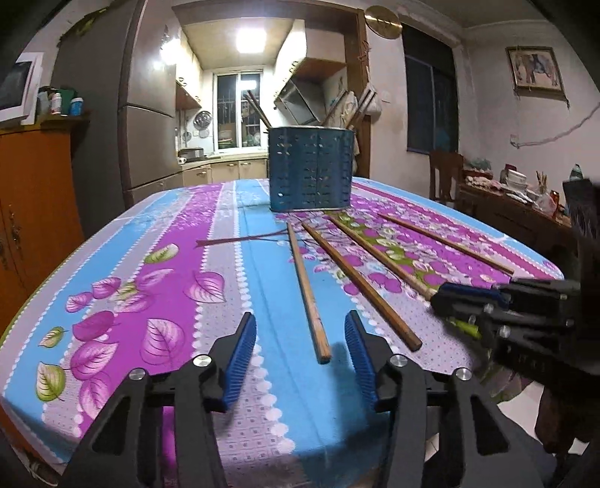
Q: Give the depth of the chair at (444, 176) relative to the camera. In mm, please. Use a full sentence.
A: From the lens, the chair at (444, 176) is about 1699 mm away.
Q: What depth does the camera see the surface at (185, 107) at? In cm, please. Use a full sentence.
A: Measured from the camera, the surface at (185, 107) is 253.2 cm away.
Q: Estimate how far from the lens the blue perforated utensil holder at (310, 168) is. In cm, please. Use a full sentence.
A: The blue perforated utensil holder at (310, 168) lies at roughly 35.0 cm from the camera.
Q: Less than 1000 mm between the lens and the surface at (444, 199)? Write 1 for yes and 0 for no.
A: 0
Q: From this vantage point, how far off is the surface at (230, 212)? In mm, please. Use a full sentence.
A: From where the picture was taken, the surface at (230, 212) is about 383 mm away.
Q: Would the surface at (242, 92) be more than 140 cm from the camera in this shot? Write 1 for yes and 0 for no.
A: 1
